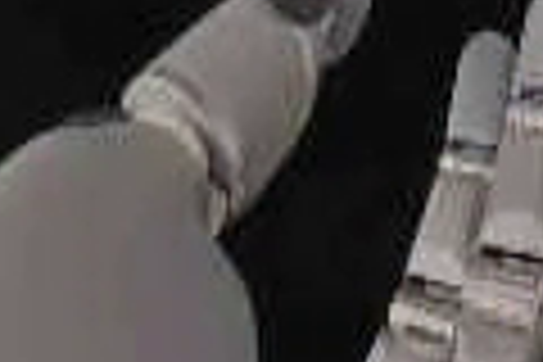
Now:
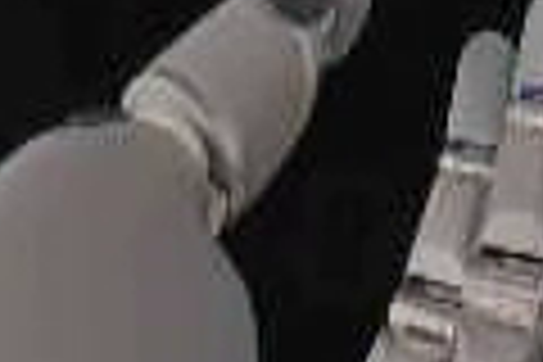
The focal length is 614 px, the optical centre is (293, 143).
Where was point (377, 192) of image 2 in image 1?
[382, 189]
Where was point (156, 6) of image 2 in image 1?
[158, 4]
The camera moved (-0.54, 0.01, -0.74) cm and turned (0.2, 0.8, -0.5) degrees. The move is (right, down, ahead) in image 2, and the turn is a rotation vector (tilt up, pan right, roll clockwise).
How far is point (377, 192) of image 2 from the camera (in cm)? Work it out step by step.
Same point in image 1: (382, 189)
Lens distortion: too large to triangulate
Estimated depth ≈ 67.9 cm
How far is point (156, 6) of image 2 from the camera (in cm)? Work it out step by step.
Same point in image 1: (158, 4)
Lens distortion: too large to triangulate
Estimated depth ≈ 82.7 cm
